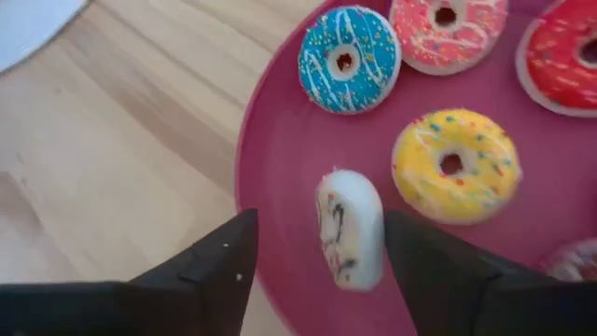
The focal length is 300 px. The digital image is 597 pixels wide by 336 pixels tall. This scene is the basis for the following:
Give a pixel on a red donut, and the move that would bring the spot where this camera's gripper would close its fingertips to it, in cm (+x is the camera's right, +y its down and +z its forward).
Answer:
(564, 56), offset (9.1, -6.2, 0.5)

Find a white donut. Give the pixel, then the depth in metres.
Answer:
(350, 227), 0.115 metres

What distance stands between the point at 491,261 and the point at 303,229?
0.099m

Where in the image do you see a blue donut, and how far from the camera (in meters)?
(348, 59), 0.143 meters

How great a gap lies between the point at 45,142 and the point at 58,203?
55 mm

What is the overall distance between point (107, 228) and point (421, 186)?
200 millimetres

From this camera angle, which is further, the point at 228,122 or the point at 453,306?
the point at 228,122

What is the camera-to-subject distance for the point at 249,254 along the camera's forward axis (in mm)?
90

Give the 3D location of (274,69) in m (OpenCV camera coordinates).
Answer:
(-0.011, -0.052, 0.154)

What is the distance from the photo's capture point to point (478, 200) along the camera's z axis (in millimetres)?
117

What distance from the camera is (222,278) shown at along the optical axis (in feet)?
0.220

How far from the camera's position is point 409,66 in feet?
0.490

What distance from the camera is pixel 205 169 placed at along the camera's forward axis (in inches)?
7.33

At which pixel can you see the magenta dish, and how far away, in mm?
[279, 187], 163 mm

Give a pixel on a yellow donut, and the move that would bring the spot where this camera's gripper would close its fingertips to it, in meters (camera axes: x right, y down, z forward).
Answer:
(455, 165), offset (0.057, -0.021, 0.018)

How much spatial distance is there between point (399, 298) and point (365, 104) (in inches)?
3.51

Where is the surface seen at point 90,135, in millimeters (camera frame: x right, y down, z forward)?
(-154, -26, 225)

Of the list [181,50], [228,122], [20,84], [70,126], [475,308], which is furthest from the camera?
[20,84]

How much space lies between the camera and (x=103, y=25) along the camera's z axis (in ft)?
0.781

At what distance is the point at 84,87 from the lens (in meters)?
0.234

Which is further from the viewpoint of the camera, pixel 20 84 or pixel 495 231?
pixel 20 84

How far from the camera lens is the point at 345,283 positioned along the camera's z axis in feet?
0.385

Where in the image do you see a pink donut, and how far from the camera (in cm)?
(448, 27), 12.9 cm
